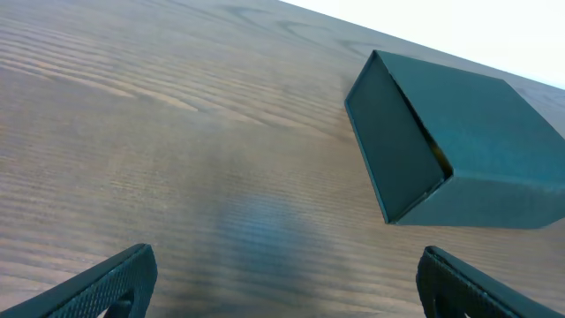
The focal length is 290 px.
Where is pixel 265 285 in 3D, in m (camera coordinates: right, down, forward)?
(-0.014, 0.093, 0.210)

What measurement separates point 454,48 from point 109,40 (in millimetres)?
651

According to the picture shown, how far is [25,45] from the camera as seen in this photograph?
0.939 feet

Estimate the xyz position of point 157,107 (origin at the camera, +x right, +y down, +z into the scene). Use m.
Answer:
(-0.127, -0.052, 0.287)

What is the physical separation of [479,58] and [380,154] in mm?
530

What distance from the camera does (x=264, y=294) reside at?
0.677 feet

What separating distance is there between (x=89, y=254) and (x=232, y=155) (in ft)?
0.45

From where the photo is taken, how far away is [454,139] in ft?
0.79

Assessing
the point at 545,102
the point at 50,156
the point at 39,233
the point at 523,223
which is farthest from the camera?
the point at 545,102

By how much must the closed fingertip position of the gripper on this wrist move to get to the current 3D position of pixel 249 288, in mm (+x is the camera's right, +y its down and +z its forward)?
(-24, 59, 111)

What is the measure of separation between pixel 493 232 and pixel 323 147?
212 mm

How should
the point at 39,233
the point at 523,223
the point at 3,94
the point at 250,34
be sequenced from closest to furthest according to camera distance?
the point at 39,233, the point at 3,94, the point at 523,223, the point at 250,34

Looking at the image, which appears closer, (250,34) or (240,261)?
(240,261)

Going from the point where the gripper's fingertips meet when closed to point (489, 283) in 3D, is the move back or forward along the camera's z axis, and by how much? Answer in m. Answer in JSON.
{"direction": "back", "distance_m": 0.028}

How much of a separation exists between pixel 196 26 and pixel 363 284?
0.38 metres

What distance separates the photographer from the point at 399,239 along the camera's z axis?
0.27 meters

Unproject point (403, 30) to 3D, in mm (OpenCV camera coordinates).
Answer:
(249, -269, 592)

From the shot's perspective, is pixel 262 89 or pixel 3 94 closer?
pixel 3 94

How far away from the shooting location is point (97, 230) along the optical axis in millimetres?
200

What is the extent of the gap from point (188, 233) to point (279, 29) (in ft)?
1.21

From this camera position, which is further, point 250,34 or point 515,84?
point 515,84

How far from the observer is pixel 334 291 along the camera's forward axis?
22.2cm

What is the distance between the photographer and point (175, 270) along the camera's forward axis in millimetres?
199

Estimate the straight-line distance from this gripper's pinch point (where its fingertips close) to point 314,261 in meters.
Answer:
0.15

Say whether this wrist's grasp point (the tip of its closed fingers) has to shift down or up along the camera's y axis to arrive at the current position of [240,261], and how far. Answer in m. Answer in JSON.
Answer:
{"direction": "down", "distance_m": 0.043}

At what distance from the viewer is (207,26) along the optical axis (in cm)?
40.6

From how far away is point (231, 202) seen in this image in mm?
244
